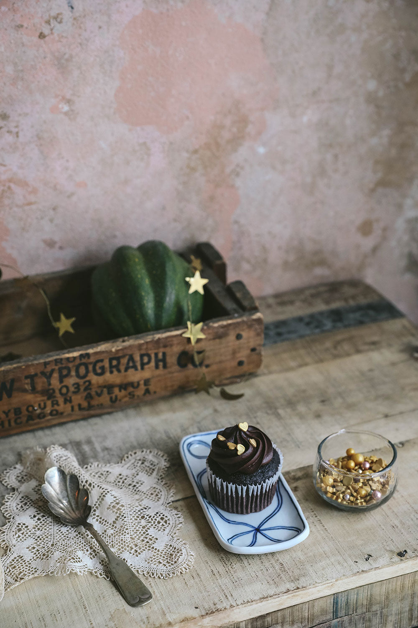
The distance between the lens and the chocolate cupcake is 83cm.
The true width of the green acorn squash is 11cm.
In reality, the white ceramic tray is 8cm wide.
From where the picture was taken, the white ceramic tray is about 84cm away.
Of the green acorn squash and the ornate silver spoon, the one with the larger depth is the green acorn squash.
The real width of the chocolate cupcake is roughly 7cm.
